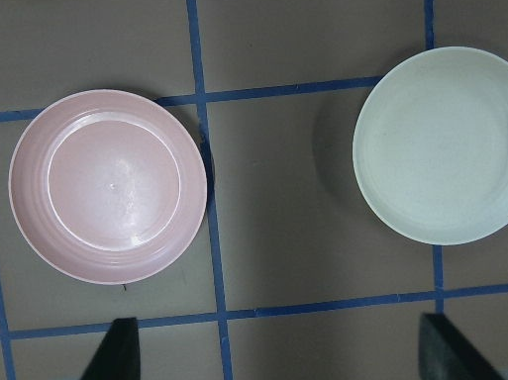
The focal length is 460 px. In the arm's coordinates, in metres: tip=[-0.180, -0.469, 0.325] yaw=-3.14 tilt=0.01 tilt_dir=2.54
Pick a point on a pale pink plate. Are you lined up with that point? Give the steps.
Pale pink plate: at (109, 179)
Spot straight below the gripper: (249, 179)
Error right in the picture ≈ -0.150 m
Error up in the picture ≈ 0.001 m
Picture right, in the arm's axes = (cos(yaw), sin(yaw)) = (cos(-3.14), sin(-3.14)) = (-1.000, -0.002)
Picture up, in the arm's axes = (-sin(yaw), cos(yaw)) = (0.002, -1.000)
Move = error right × picture right + error up × picture up = -0.150 × (-1.000, -0.002) + 0.001 × (0.002, -1.000) = (0.150, -0.001) m
Goal = tip + move = (-0.180, -0.469) + (0.150, -0.001) = (-0.030, -0.470) m
Length of the move = √(0.150² + (-0.001)²) = 0.150 m
Lined up (within 0.02 m)? 0.150 ≥ 0.02, so no
